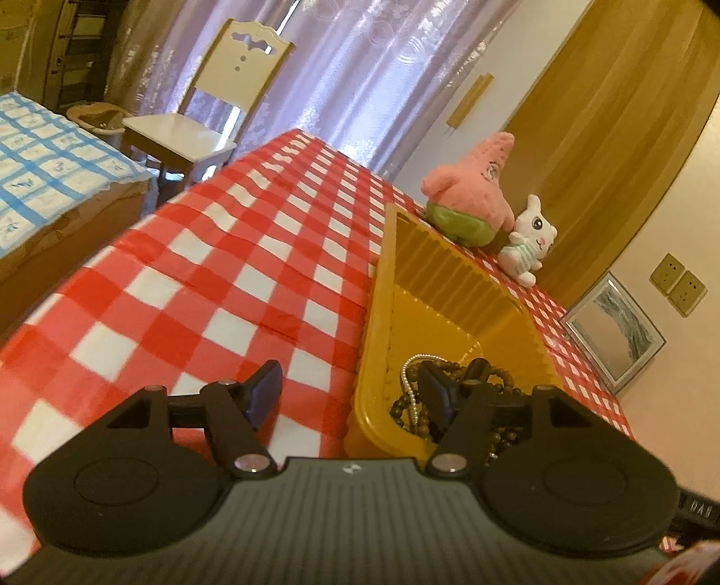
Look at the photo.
Give me the range from the camera to point (618, 178). Give it in centimetres. A rough figure will do. approximately 61 centimetres
Looking at this photo, what's the depth of point (153, 33) in centimetres? A rough figure will do. approximately 113 centimetres
Is point (215, 283) more than 40 centimetres from where the picture was taken? Reply YES or NO. NO
Give the depth of point (317, 76) relative to the camera. Give it in centimetres. A rough figure will do. approximately 127 centimetres
Which object has the greater depth, point (168, 312) or point (114, 423)? point (168, 312)
